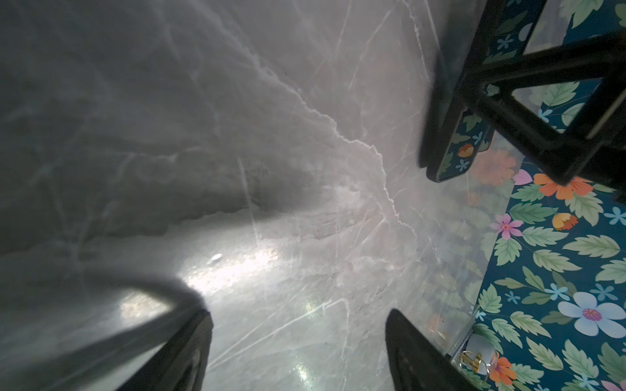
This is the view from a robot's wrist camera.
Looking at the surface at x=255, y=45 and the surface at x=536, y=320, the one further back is the surface at x=536, y=320.
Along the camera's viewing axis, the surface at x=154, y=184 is 7.3 centimeters out.
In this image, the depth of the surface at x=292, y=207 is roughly 11.3 centimeters.
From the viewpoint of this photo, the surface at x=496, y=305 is 58.9 centimeters away.
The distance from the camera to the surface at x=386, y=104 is 13.8 centimeters.
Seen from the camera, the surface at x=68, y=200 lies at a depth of 6.1 centimeters.
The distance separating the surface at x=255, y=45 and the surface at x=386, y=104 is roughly 9.1 centimeters.
